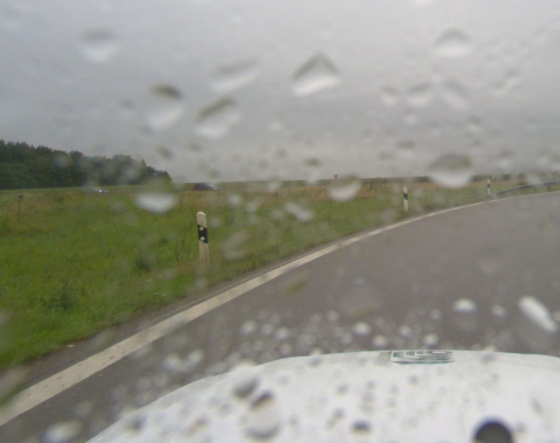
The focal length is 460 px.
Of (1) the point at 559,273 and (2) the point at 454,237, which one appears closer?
(1) the point at 559,273

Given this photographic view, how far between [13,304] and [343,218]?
968 centimetres

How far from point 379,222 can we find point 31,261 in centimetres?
828

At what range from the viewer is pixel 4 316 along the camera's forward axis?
23.1ft

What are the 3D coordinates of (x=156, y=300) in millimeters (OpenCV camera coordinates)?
(-1330, 892, 6143)

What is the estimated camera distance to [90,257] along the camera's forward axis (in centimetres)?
1021

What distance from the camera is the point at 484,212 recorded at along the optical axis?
15.8m

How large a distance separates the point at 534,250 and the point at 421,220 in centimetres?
564

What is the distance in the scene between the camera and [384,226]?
41.5 ft

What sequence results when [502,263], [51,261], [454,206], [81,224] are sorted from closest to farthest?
1. [502,263]
2. [51,261]
3. [81,224]
4. [454,206]

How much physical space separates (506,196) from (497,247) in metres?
16.3

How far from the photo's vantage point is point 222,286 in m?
6.75

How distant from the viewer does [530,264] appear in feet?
23.4

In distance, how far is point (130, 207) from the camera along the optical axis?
68.5ft

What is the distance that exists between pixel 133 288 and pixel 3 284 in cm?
233

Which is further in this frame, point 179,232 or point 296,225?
point 296,225

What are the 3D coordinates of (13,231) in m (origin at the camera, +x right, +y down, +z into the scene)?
(-6.12, 0.14, 13.52)

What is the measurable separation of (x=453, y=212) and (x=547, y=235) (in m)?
5.97

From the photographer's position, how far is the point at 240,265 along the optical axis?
7.87 m

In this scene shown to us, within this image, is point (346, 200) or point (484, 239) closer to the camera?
point (484, 239)

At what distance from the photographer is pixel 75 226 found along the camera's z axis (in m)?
14.4

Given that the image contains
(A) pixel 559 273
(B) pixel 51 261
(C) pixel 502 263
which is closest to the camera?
(A) pixel 559 273

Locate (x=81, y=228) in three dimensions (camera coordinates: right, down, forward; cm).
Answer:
(-511, 9, 1468)
